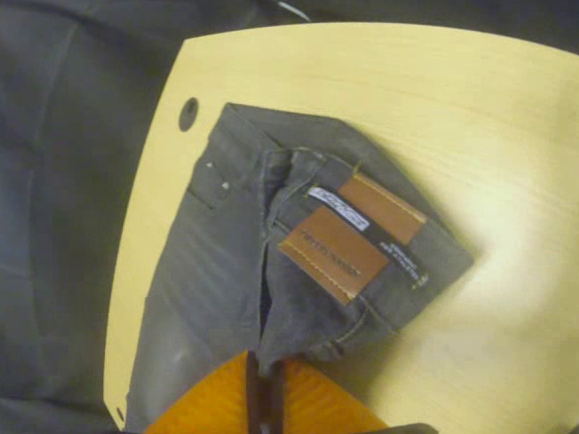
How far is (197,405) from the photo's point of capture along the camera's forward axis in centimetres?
8.8

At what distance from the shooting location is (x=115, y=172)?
598 mm

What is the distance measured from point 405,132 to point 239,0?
0.602m

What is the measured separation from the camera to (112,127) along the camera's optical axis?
0.555 m

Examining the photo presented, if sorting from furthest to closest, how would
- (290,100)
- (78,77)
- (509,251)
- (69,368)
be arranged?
1. (69,368)
2. (78,77)
3. (290,100)
4. (509,251)

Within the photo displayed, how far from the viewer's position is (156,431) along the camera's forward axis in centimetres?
6.8

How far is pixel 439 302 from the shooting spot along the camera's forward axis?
0.183 m

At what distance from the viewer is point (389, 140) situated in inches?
8.62

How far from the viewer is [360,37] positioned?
0.782 ft

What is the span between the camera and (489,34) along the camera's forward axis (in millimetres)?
160

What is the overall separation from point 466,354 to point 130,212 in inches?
23.06

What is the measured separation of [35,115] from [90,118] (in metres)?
0.121

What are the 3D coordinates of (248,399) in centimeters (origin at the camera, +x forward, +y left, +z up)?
(9.5, 1.3, -7.4)

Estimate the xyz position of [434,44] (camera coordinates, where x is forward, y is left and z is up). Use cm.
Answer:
(19.2, -11.6, 15.0)

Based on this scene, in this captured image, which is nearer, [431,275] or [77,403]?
[431,275]

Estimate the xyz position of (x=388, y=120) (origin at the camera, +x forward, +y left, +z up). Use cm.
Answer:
(22.1, -7.5, 8.2)

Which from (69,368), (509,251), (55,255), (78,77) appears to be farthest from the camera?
(69,368)

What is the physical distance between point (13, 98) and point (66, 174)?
0.222 m

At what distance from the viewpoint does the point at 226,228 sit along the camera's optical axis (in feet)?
1.041

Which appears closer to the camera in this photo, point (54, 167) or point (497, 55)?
point (497, 55)

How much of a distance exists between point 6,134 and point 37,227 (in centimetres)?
24.0

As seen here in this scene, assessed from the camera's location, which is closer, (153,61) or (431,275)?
(431,275)

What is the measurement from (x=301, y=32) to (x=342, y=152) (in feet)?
0.599
